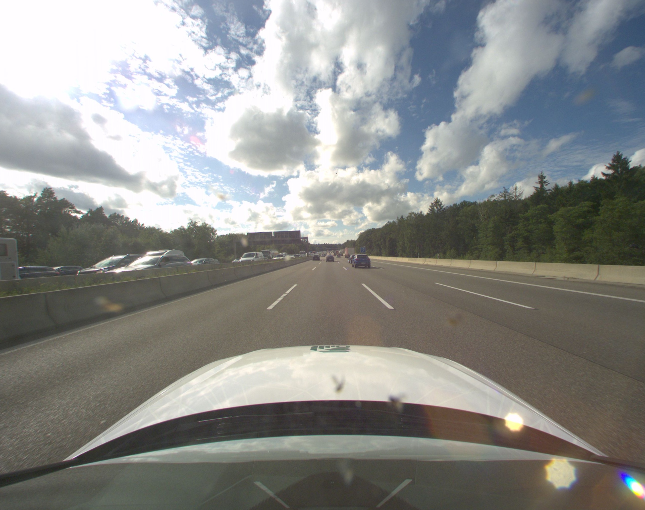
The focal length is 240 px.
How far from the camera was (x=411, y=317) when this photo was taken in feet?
18.9

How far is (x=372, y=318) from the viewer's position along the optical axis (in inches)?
223

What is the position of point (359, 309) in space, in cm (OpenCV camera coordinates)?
(90, 154, 676)

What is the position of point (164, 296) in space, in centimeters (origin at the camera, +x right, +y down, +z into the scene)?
(-591, 153, 875)

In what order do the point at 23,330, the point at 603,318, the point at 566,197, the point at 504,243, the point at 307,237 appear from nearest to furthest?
the point at 23,330 → the point at 603,318 → the point at 566,197 → the point at 504,243 → the point at 307,237

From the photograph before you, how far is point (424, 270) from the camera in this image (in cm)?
2186

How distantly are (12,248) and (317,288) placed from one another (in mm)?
16068

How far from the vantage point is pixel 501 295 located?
8.47 meters

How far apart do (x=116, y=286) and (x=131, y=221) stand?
9259 centimetres

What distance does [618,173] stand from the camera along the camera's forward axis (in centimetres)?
4447

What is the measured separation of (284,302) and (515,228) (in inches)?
2511

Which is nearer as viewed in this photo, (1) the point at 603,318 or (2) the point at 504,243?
(1) the point at 603,318

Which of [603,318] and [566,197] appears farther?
[566,197]

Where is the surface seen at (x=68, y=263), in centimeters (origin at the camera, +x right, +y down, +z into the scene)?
(-3394, 131, 3172)

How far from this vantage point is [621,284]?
10.1 meters

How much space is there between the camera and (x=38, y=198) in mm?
51151

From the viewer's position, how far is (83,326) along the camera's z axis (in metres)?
5.38

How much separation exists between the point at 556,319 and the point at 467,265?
1910 centimetres

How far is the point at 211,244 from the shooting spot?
75.5 meters

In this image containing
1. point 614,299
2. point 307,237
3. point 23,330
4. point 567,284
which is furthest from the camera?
point 307,237

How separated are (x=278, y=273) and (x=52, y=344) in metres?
16.3

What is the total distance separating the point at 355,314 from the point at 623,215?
42.1 metres

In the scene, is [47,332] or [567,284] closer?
[47,332]
